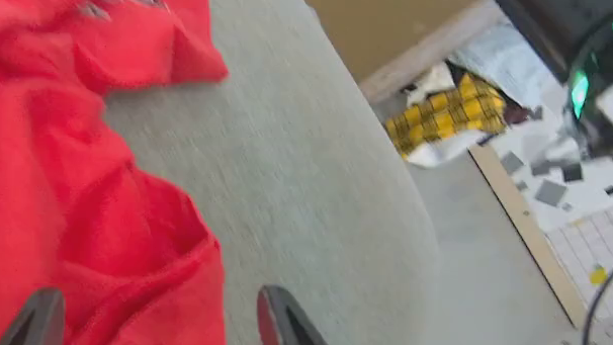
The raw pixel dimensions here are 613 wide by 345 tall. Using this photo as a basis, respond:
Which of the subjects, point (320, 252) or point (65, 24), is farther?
point (320, 252)

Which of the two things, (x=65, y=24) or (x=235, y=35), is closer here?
(x=65, y=24)

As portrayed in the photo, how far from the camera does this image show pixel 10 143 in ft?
0.36

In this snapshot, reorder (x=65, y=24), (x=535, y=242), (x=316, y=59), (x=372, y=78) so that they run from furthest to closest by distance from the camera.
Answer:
(x=535, y=242) → (x=372, y=78) → (x=316, y=59) → (x=65, y=24)

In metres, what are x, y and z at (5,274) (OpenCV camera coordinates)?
(-0.068, 0.022, 0.100)

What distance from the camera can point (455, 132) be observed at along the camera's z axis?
1231mm

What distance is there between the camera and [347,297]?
29.1 cm

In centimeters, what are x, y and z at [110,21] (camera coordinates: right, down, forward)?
(-7.6, -6.0, 19.5)

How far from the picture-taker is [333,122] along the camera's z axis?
394mm

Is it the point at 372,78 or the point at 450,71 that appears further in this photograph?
the point at 450,71

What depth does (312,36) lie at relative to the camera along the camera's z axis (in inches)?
18.12

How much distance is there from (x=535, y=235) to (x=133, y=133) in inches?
67.04

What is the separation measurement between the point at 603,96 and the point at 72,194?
0.17m

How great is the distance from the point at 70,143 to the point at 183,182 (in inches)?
3.36

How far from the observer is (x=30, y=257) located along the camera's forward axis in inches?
4.12

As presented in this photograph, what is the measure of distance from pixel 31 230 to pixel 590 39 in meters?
0.19

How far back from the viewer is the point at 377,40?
94.0cm

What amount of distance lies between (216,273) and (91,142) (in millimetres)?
56

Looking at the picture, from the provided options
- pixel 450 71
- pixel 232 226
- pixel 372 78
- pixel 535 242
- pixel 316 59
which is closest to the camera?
pixel 232 226

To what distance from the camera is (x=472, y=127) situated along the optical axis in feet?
4.00

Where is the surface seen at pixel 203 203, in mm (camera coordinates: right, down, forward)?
(-45, 13, 220)

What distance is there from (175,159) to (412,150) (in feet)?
3.59

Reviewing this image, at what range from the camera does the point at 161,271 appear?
0.14 metres
